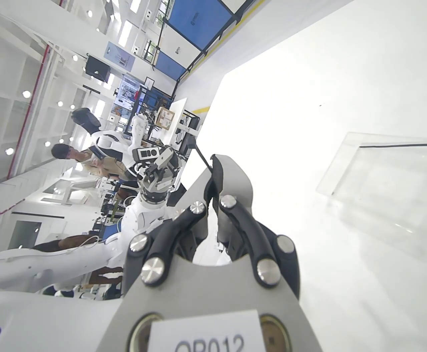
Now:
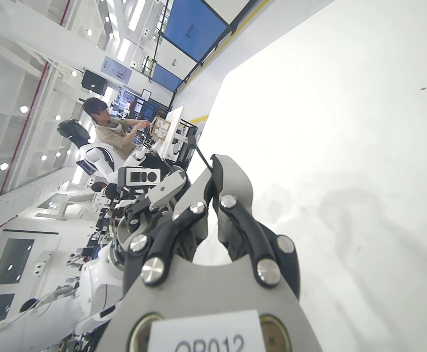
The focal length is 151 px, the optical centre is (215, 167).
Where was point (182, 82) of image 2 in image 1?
[186, 70]
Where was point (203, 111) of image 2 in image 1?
[205, 102]
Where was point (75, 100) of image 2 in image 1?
[77, 86]
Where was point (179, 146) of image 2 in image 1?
[181, 135]
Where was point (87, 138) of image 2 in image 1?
[98, 126]
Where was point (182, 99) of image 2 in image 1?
[186, 89]
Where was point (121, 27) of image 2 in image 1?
[123, 9]
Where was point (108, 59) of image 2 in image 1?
[112, 45]
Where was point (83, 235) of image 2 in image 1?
[88, 219]
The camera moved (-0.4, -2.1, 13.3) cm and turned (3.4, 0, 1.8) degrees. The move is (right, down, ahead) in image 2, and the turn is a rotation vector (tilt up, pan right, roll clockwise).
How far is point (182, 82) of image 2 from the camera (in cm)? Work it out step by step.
Match in image 1: (186, 70)
Lens distortion: small
Without the rotation = (186, 70) rotated by (-3.4, 0, -1.8) degrees = (184, 83)
Parallax in x = 184 − 182 = 2 px, too small to triangulate
Estimated depth ≈ 422.2 cm
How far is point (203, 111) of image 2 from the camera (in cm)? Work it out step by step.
Match in image 1: (205, 102)
Lens distortion: small
Without the rotation = (205, 102) rotated by (-3.4, 0, -1.8) degrees = (203, 113)
Parallax in y = 113 − 111 = 2 px, too small to triangulate
Estimated depth ≈ 256.9 cm
